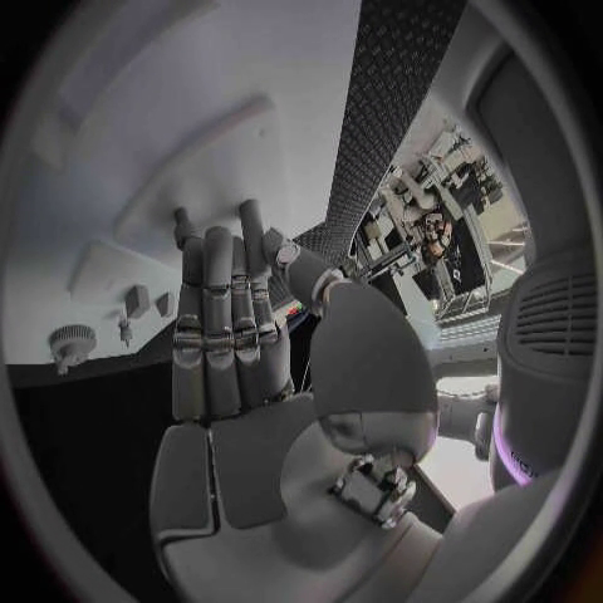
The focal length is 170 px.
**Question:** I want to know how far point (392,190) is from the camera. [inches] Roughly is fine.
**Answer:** 70 inches

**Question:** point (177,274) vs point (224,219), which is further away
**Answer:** point (177,274)

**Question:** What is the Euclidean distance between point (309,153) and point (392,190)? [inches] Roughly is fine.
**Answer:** 91 inches

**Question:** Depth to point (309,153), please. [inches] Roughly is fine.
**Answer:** 4 inches

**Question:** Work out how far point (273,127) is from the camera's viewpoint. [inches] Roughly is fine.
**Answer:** 3 inches

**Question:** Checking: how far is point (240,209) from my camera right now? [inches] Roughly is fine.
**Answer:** 4 inches

